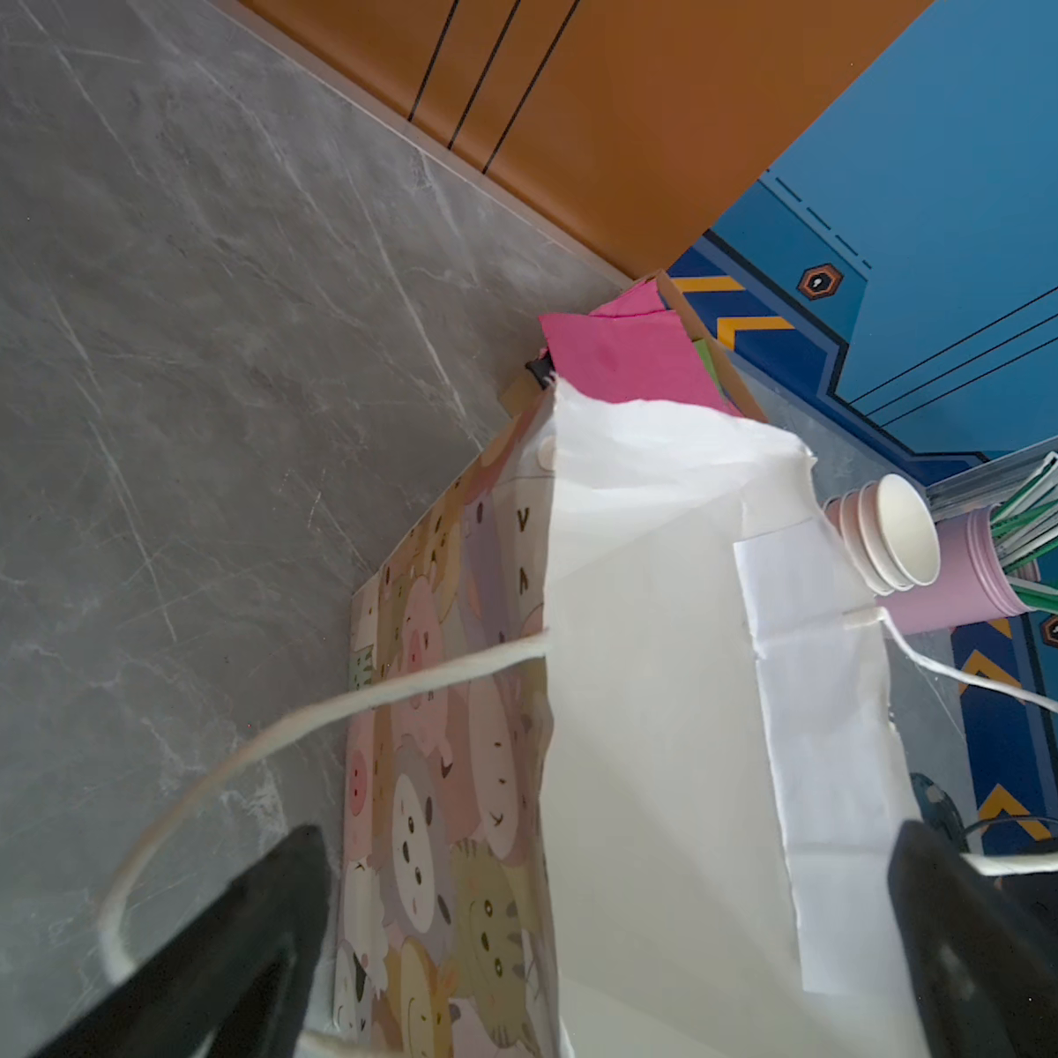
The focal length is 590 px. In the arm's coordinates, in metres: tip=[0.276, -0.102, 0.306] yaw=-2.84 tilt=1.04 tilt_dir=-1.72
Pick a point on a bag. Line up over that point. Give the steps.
Bag: at (430, 779)
Where the gripper would land: (269, 824)
Offset right in the picture ≈ 0.022 m
Offset up in the picture ≈ 0.015 m
Picture right, in the arm's axes = (cos(yaw), sin(yaw)) = (cos(-2.84), sin(-2.84)) = (-0.955, -0.297)
Picture up, in the arm's axes = (-sin(yaw), cos(yaw)) = (0.297, -0.955)
Move = offset right · picture right + offset up · picture up = 0.022 · (-0.955, -0.297) + 0.015 · (0.297, -0.955) = (-0.017, -0.021) m
Goal = tip + move = (0.276, -0.102) + (-0.017, -0.021) = (0.259, -0.123) m
Length of the move = √((-0.017)² + (-0.021)²) = 0.027 m
Lined up before moving (within 0.02 m)? 0.027 ≥ 0.02, so no
